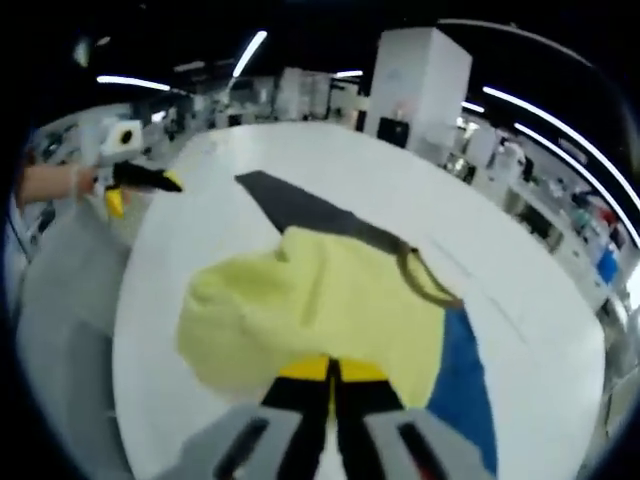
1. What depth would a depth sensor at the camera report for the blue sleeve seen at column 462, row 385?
~6.9 in
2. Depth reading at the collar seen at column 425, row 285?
~11.0 in
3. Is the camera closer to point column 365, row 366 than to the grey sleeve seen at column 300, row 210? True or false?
true
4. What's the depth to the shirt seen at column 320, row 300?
~9.3 in
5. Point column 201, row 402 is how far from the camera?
~5.4 in
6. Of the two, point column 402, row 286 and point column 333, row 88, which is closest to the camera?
point column 402, row 286
